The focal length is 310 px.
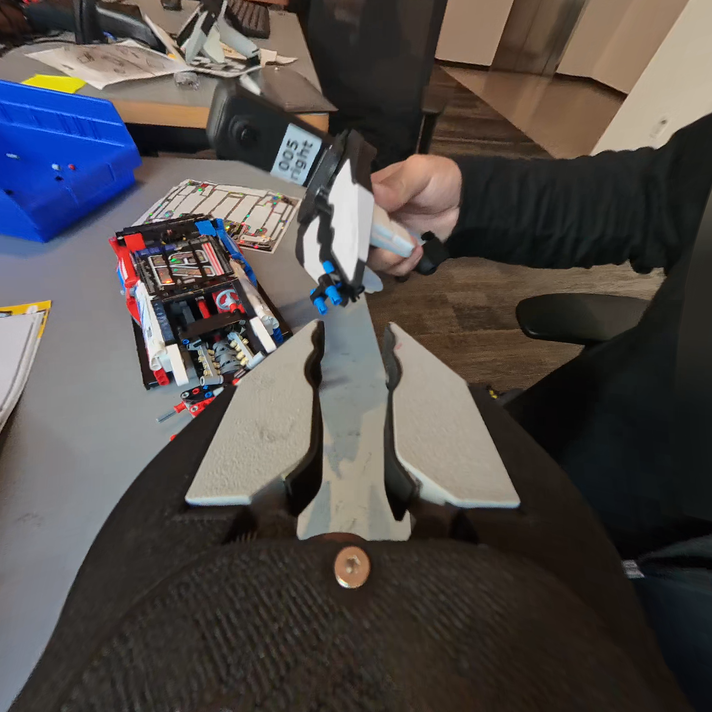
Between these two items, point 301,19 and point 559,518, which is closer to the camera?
point 559,518

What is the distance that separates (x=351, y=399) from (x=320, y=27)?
1.356 metres

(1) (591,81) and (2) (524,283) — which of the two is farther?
(1) (591,81)

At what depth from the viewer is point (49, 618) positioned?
0.601ft

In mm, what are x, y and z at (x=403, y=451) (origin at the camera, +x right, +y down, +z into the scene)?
(11, 23, 74)

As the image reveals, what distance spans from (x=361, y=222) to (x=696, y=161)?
0.314m

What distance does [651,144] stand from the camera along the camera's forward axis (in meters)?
2.046

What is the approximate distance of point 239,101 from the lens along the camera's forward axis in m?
0.204

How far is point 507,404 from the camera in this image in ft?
1.082

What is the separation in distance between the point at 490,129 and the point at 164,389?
3.946 m

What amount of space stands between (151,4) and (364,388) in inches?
62.48

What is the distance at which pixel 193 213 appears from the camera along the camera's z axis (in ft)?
1.467

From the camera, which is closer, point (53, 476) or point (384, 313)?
point (53, 476)

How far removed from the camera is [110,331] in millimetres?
312

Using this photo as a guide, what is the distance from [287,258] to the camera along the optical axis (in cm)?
41.6

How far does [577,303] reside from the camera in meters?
0.439

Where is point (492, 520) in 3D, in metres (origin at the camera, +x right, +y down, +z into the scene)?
(0.027, 0.032, 0.060)

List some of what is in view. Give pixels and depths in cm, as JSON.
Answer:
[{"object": "instruction booklet", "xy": [11, 352], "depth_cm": 28.6}, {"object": "blue bin", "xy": [50, 158], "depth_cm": 48.8}, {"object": "sticker sheet", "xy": [235, 210], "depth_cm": 46.1}, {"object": "grey table", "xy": [70, 442], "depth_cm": 24.4}]
